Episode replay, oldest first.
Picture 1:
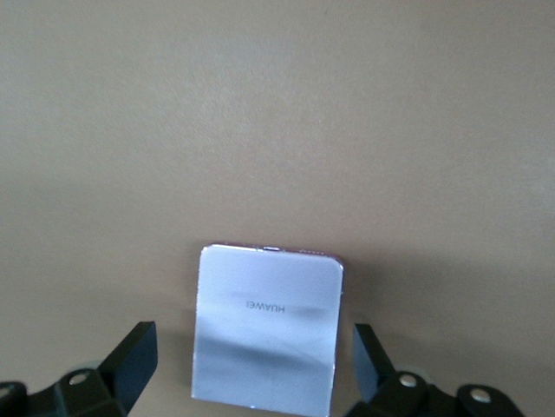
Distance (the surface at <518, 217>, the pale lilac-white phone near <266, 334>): 145 mm
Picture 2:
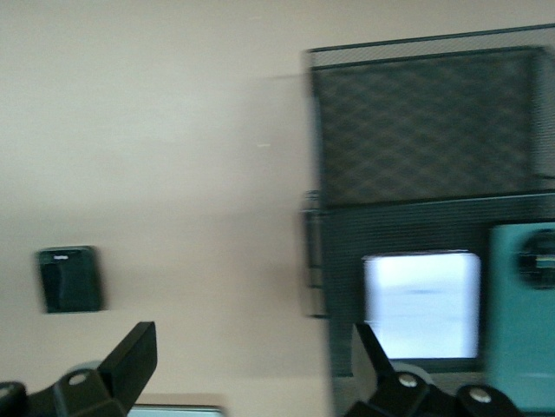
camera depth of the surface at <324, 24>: 359 mm
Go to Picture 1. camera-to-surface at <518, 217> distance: 176 mm
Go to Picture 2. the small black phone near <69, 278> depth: 412 mm
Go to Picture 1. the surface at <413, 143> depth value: 178 mm
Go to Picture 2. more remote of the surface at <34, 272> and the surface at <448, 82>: the surface at <34, 272>
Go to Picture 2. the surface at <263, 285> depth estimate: 406 mm
